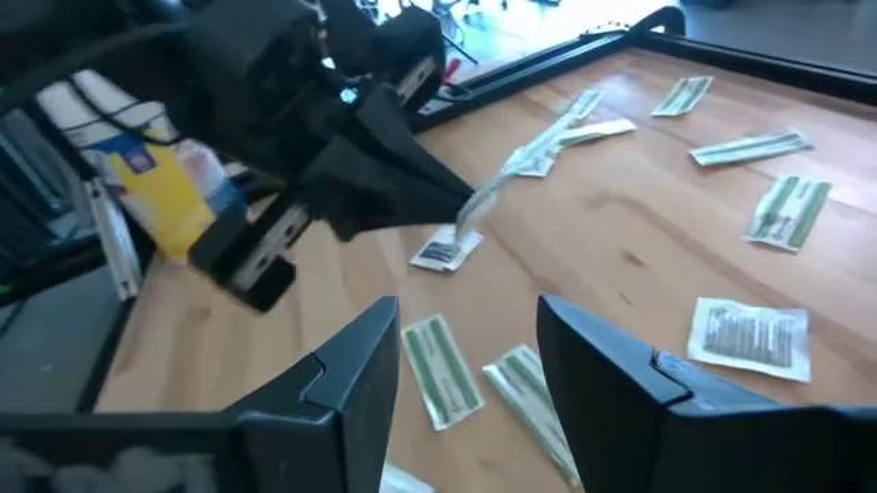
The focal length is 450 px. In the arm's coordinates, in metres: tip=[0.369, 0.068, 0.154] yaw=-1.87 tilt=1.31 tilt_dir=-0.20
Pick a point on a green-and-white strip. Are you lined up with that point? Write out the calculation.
Green-and-white strip: at (448, 390)
Going straight down, the gripper lands: below the image
Offset right in the image ~ -0.059 m
Offset up in the image ~ 0.100 m
Image right, in the arm's axes = (cos(yaw), sin(yaw)) = (cos(-1.87), sin(-1.87)) = (-0.295, -0.956)
Image up, in the arm's axes = (-sin(yaw), cos(yaw)) = (0.956, -0.295)
Move = offset right * image right + offset up * image up = -0.059 * (-0.295, -0.956) + 0.100 * (0.956, -0.295) = (0.113, 0.027) m
Target = tip + move = (0.369, 0.068) + (0.113, 0.027) = (0.482, 0.095) m
Distance to move = sqrt(0.113**2 + 0.027**2) = 0.116 m
Lined up (within 0.02 m)? 0.116 >= 0.02, so no
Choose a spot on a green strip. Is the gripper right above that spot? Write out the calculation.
Green strip: at (415, 349)
Going straight down, the gripper lands: below the image
Offset right in the image ~ -0.084 m
Offset up in the image ~ 0.139 m
Image right, in the arm's axes = (cos(yaw), sin(yaw)) = (cos(-1.87), sin(-1.87)) = (-0.295, -0.956)
Image up, in the arm's axes = (-sin(yaw), cos(yaw)) = (0.956, -0.295)
Move = offset right * image right + offset up * image up = -0.084 * (-0.295, -0.956) + 0.139 * (0.956, -0.295) = (0.158, 0.039) m
Target = tip + move = (0.369, 0.068) + (0.158, 0.039) = (0.527, 0.107) m
Distance to move = sqrt(0.158**2 + 0.039**2) = 0.163 m
Lined up (within 0.02 m)? 0.163 >= 0.02, so no
